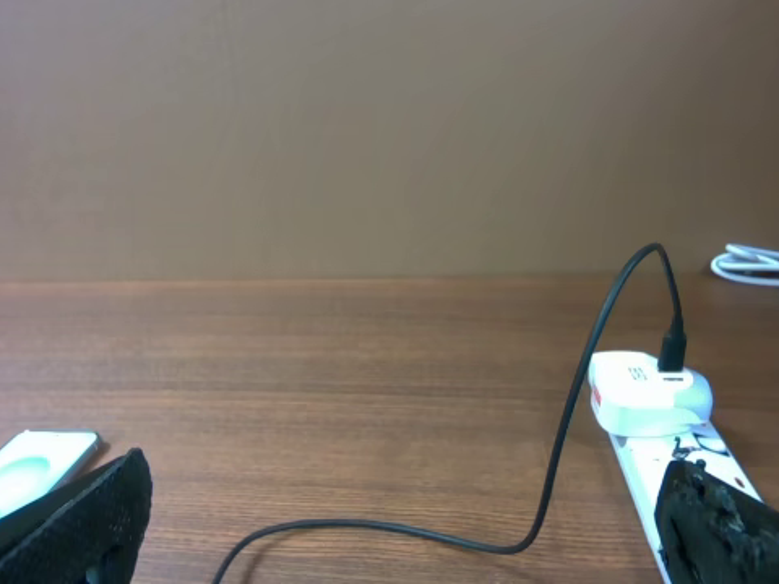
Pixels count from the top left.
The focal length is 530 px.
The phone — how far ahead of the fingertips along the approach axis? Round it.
21 centimeters
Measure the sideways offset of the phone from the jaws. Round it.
26 centimeters left
